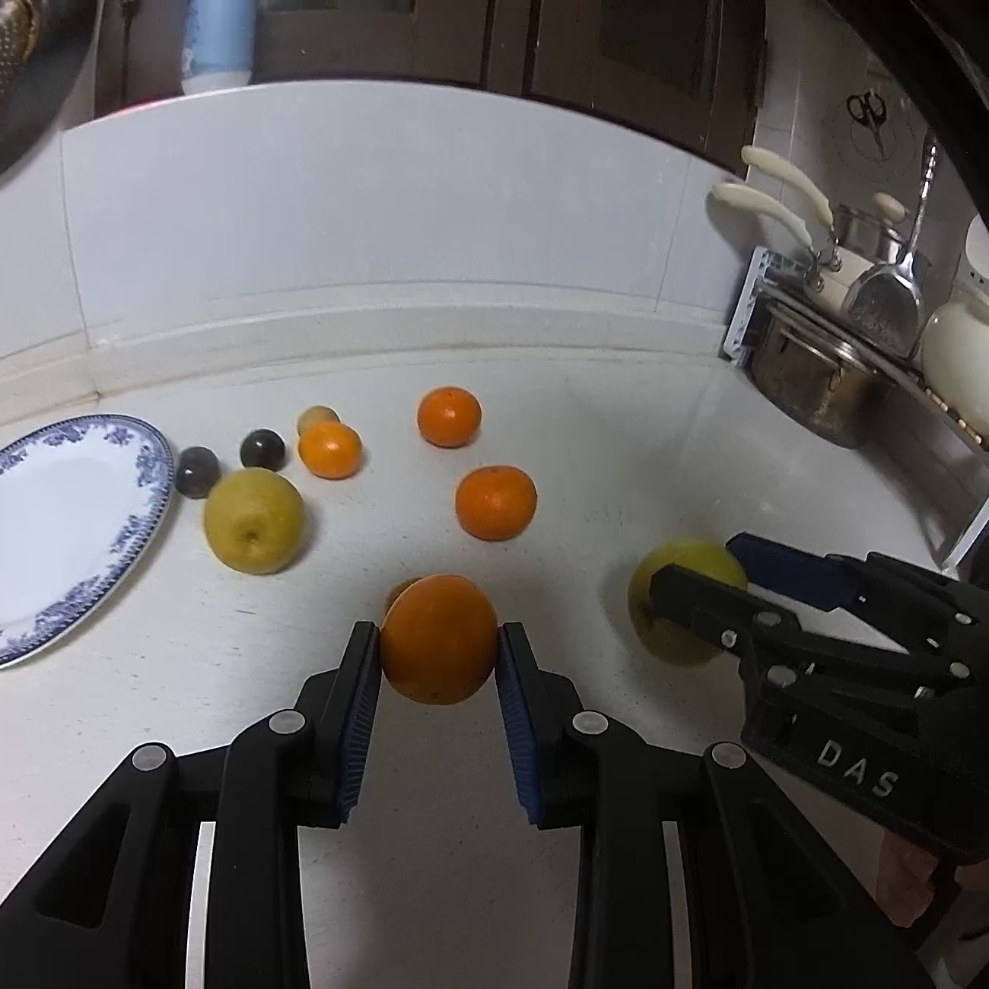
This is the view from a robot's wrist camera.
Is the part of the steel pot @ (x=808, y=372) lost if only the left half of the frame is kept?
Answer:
Yes
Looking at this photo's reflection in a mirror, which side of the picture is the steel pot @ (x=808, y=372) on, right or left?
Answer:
Left
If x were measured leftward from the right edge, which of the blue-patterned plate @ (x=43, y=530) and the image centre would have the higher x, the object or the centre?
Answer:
The object
